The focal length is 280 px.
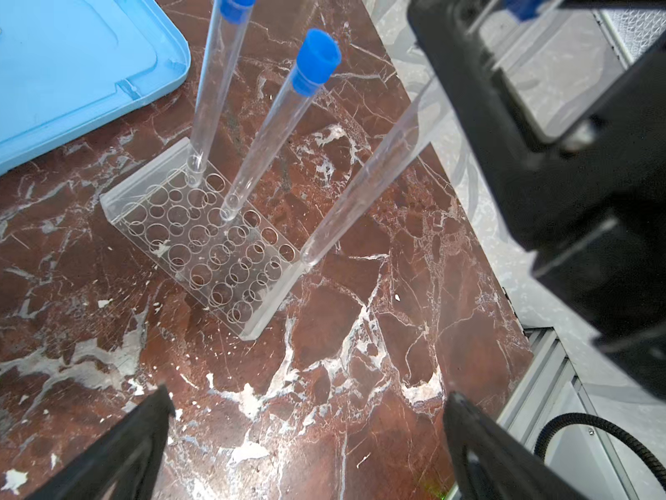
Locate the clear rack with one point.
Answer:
[270, 303]

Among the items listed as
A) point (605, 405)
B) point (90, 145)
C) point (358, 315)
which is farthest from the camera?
point (605, 405)

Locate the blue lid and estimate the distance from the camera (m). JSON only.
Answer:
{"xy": [16, 86], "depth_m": 0.175}

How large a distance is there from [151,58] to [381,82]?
0.308m

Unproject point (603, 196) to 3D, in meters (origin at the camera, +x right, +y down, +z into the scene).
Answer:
(0.059, -0.011, 0.068)

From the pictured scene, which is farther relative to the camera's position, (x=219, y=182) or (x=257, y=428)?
(x=219, y=182)

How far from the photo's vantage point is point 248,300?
22.8 cm

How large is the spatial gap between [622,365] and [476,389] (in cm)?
34.7

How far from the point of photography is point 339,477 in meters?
0.237

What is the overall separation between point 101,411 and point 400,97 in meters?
0.483

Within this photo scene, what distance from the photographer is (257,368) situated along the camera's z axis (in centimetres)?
22.3

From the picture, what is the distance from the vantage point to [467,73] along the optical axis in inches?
3.32

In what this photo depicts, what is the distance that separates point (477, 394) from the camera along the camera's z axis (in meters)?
0.356

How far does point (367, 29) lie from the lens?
0.440 meters

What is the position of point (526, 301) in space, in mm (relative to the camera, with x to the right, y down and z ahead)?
(321, 81, 507)

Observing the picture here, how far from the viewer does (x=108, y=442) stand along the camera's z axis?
6.6 centimetres

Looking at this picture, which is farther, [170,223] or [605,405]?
[605,405]

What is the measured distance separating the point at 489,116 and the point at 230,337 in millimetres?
210

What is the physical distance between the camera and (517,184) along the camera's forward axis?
79 mm
